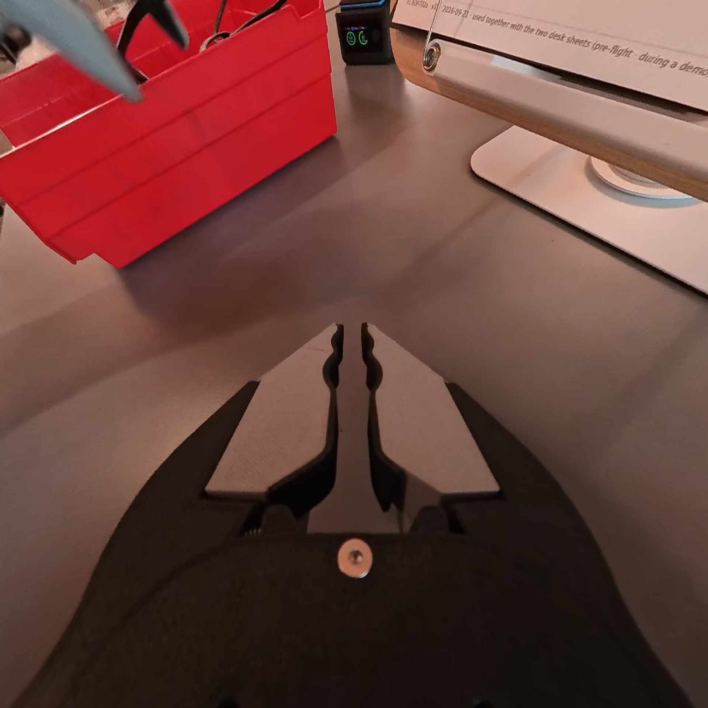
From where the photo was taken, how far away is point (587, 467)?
0.468 feet

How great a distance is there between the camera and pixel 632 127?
114 millimetres

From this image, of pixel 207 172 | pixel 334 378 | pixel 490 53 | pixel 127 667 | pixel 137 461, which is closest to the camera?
pixel 127 667

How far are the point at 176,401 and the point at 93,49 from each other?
0.590 ft

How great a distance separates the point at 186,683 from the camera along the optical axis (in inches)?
1.48

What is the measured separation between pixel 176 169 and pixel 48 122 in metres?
0.203

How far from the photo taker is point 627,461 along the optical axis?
5.54 inches

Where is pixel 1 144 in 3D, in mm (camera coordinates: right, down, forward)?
(-3269, -1941, 2756)

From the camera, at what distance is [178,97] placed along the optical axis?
0.221m

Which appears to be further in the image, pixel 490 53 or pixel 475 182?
pixel 475 182

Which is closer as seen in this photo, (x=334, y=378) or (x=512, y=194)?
(x=334, y=378)

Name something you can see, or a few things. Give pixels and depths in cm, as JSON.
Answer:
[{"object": "wood-edged stand", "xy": [546, 106], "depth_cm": 13.2}, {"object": "bin", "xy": [172, 160], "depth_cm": 24.6}, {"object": "lit screen", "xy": [362, 36], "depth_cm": 36.9}]

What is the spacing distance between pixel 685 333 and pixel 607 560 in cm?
12.9

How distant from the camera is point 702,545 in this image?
0.123m

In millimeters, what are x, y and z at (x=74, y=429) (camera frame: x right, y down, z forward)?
(-195, 53, 208)

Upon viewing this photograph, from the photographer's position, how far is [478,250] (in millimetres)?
216

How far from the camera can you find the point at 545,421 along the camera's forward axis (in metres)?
0.155

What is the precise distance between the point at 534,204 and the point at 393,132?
17.3 centimetres
